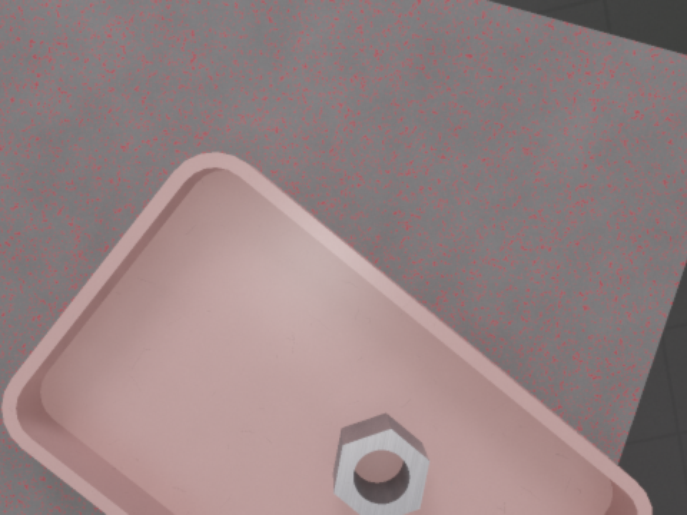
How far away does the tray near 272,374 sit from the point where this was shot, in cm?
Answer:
23.2 cm
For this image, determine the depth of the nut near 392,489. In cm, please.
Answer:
22.9 cm
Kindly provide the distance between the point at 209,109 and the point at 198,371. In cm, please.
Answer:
10.1 cm
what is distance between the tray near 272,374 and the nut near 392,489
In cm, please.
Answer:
6.3 cm
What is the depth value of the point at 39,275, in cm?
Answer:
22.9 cm
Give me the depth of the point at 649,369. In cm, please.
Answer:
24.0 cm
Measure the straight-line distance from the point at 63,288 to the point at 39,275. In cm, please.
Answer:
1.1 cm
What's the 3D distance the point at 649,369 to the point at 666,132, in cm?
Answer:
9.1 cm
